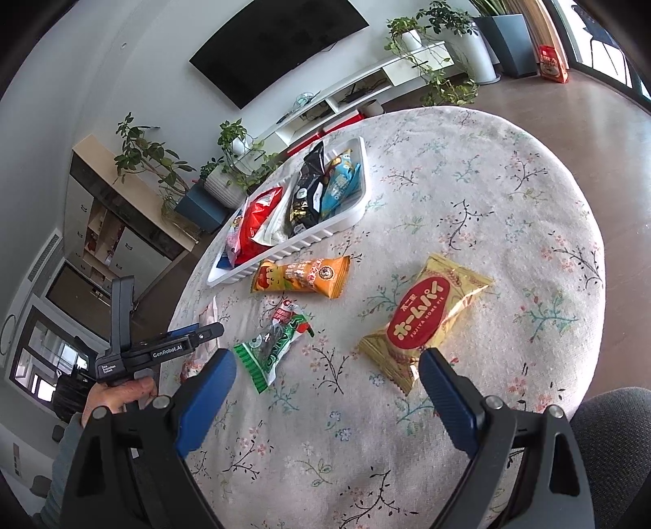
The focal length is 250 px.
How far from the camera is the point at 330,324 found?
207 millimetres

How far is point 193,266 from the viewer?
2.496 metres

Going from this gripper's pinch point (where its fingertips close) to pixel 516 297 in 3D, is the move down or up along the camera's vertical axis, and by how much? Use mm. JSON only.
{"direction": "up", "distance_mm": 27}

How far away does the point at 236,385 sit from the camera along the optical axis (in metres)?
0.232

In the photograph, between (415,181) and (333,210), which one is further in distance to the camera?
(333,210)

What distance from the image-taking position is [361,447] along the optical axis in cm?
13.1

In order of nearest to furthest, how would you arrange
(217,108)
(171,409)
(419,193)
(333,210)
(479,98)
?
(171,409) < (419,193) < (333,210) < (479,98) < (217,108)

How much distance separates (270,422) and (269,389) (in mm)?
31

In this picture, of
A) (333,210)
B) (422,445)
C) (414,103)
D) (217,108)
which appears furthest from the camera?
(217,108)

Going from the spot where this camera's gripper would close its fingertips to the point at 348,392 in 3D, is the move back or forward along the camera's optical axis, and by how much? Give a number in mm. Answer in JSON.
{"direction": "forward", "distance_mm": 31}

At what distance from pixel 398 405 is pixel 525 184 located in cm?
20.6

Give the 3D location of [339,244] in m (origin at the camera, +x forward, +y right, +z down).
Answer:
(0.262, 0.013, -0.041)

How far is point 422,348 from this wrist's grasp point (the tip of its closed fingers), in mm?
54

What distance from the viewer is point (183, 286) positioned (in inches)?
93.24

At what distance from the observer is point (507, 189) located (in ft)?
0.535

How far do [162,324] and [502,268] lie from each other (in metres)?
2.902

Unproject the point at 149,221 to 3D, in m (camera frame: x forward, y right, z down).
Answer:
(2.577, -2.302, -0.800)

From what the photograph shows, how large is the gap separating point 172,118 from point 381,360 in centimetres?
286.2

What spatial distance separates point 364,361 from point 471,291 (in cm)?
8.7

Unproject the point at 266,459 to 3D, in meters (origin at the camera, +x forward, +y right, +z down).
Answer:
(0.160, -0.048, 0.142)

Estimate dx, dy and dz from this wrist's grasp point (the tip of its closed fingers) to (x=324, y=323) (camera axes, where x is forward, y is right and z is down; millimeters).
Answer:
(83, -3, -1)

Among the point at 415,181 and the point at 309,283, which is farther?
the point at 415,181

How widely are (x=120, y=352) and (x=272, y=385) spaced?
169 mm

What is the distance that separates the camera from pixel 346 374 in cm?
17.0

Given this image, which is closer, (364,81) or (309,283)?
(309,283)

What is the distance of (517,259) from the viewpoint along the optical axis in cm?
13.2

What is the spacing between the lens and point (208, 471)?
0.181 m
